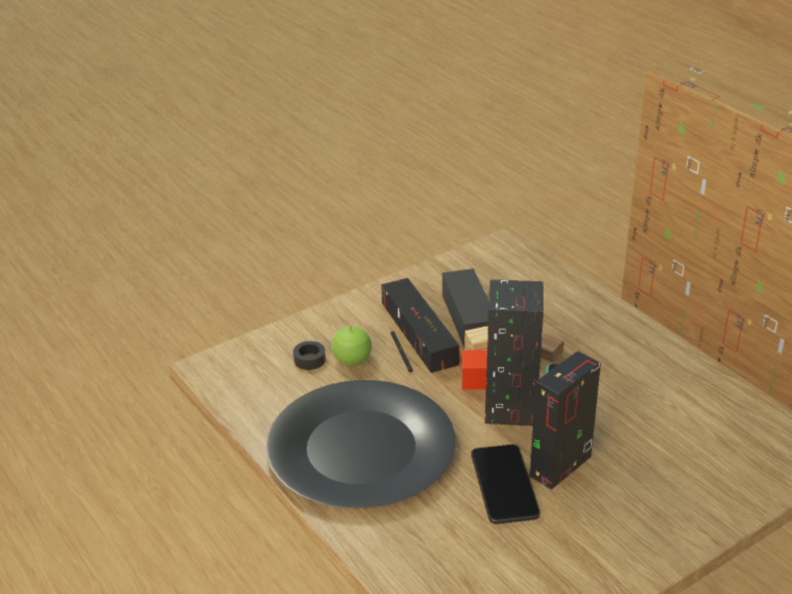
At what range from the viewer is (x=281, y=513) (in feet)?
8.794

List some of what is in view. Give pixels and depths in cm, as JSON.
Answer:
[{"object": "block", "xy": [550, 347], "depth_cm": 180.0}]

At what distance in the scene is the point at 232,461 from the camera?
2.824 m

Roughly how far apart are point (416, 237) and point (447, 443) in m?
2.040

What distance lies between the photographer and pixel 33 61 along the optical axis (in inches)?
189.13

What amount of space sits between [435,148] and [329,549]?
275.2 centimetres

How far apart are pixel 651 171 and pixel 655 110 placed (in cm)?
16.6

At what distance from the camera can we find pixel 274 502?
2.709m

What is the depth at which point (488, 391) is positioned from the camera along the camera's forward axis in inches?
65.21

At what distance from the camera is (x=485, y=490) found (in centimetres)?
157.0

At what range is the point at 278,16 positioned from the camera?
516.0 cm

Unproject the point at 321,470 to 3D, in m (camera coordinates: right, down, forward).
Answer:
(-0.103, 0.240, 1.613)

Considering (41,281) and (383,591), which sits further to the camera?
(41,281)

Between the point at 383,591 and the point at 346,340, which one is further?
the point at 346,340

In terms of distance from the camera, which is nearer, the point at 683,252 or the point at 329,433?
the point at 329,433

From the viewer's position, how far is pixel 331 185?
391.7 centimetres

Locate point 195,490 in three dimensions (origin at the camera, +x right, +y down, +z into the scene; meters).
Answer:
(-0.472, 0.456, 2.746)

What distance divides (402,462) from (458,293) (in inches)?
14.31
